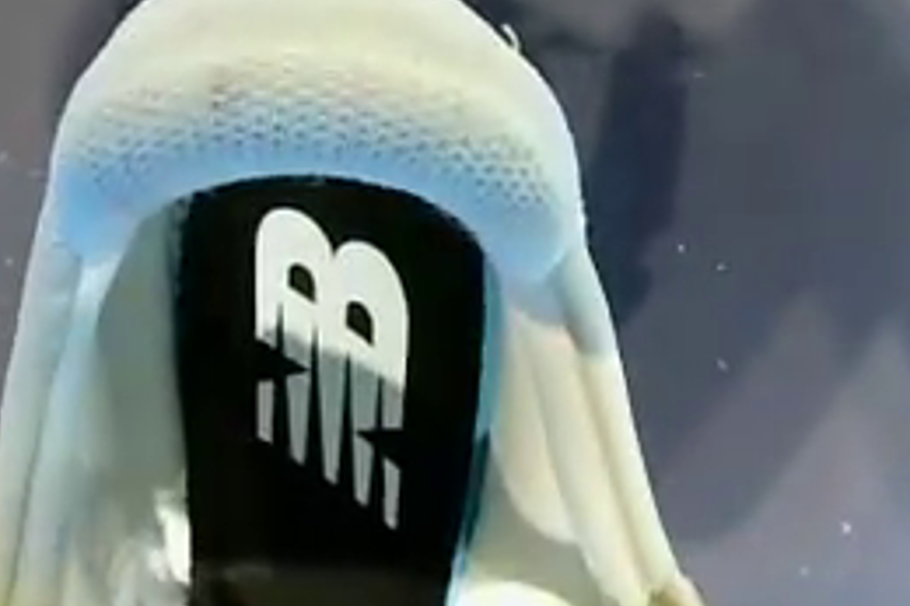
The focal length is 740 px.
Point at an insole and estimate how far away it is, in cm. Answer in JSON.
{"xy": [330, 295], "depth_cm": 12.9}
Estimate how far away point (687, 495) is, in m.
0.198
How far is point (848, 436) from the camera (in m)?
0.203
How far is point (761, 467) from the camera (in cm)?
20.0
